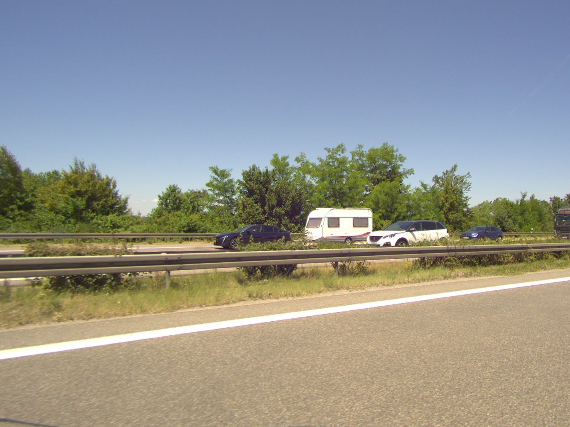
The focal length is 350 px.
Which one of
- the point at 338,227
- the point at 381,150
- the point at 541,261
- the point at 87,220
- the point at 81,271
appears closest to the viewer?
the point at 81,271

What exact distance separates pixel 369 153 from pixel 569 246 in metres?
31.8

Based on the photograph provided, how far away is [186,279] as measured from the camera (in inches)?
289

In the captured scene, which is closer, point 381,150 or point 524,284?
point 524,284

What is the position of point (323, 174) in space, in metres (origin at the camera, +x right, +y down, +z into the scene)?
(4.20, -4.06, 37.91)

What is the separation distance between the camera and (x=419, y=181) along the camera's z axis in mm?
44727

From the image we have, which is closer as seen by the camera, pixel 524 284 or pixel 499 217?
pixel 524 284

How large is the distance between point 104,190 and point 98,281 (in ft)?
76.5

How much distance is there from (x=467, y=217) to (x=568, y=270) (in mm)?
39451

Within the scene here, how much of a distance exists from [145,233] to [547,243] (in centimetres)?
2220

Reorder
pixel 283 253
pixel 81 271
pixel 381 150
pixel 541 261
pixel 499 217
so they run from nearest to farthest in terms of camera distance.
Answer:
pixel 81 271
pixel 283 253
pixel 541 261
pixel 381 150
pixel 499 217

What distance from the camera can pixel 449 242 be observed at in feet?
33.9

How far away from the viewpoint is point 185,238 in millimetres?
25604

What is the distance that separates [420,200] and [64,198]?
34256 mm

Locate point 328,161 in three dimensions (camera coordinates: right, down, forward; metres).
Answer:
(4.84, -5.58, 38.55)

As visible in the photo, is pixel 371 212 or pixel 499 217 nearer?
pixel 371 212

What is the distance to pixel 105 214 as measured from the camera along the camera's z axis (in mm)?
25932

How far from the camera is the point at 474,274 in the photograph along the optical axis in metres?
9.33

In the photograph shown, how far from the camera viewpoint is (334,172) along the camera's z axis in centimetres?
3663

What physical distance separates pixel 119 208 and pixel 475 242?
1013 inches

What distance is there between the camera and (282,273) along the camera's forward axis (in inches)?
307

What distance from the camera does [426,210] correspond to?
1513 inches

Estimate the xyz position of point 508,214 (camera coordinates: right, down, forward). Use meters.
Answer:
(33.57, 0.11, 50.85)
